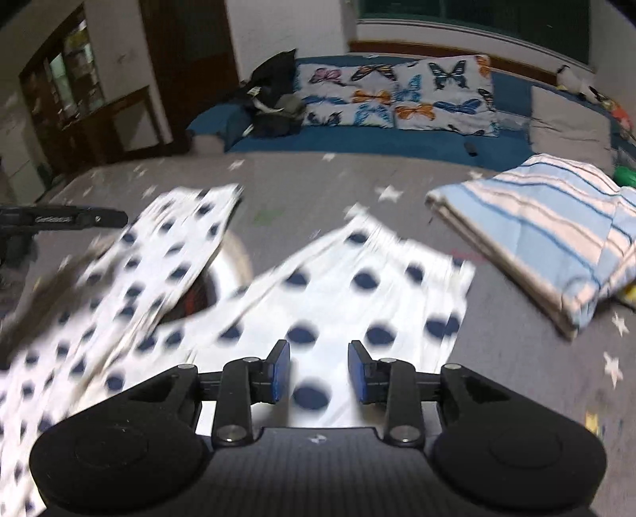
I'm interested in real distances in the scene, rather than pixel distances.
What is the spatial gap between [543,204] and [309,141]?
1.287 metres

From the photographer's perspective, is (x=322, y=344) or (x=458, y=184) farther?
(x=458, y=184)

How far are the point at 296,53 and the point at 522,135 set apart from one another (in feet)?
5.228

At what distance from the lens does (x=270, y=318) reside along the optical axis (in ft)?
0.719

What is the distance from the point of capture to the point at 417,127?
1380 millimetres

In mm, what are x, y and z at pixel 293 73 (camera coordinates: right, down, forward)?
(-155, -1294, 1578)

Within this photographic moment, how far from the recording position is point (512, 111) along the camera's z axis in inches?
51.54

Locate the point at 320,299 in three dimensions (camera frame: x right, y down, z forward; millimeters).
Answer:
(2, 19, 225)

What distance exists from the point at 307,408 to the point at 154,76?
3106mm

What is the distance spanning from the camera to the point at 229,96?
1409mm

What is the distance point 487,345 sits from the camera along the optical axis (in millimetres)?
184

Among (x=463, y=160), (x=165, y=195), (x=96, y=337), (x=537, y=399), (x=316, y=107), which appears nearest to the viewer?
(x=537, y=399)

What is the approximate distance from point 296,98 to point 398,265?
154.9cm

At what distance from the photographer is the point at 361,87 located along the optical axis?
1463 mm

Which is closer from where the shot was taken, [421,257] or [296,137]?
[421,257]

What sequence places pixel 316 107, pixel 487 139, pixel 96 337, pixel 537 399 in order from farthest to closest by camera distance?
1. pixel 316 107
2. pixel 487 139
3. pixel 96 337
4. pixel 537 399

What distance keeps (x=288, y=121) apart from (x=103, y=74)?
2652 mm

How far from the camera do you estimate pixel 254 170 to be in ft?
1.336

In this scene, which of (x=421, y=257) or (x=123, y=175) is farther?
(x=123, y=175)

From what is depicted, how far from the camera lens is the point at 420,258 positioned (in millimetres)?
244

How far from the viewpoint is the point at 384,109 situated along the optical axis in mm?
1436

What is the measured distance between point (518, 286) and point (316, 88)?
5.781 ft

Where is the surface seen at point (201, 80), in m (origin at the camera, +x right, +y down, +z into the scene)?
(-1.016, -1.701, 2.042)
